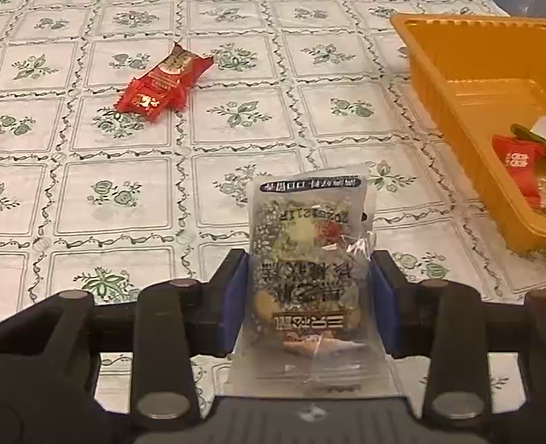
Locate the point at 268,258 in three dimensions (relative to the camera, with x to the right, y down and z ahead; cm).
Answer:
(-0.1, 1.1, 14.9)

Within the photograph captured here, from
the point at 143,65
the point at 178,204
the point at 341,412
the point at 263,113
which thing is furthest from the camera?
the point at 143,65

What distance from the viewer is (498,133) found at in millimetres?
427

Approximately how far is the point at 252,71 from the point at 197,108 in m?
0.075

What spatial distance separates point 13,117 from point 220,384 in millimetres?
299

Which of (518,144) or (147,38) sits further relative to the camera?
(147,38)

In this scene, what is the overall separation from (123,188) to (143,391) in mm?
306

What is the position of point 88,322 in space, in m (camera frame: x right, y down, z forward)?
(-0.035, 0.020, 0.091)

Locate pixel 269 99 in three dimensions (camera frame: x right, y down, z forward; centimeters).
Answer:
(-0.4, -10.8, 43.9)

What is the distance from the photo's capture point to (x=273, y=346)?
141 millimetres

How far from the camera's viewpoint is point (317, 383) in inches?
5.34

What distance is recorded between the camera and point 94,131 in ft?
1.303

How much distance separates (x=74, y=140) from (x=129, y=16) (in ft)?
0.682

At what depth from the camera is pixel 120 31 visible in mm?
491

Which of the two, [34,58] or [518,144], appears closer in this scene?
[518,144]

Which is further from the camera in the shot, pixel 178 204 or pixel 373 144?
pixel 373 144

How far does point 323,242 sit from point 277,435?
9.3 cm

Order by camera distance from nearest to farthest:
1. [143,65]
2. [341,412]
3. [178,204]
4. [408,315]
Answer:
[341,412]
[408,315]
[178,204]
[143,65]

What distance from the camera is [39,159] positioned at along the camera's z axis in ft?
1.214

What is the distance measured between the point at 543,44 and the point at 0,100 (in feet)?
1.829

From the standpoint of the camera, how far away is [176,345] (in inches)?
3.25

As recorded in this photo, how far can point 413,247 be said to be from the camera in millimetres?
340

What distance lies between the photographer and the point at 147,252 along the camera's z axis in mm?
325
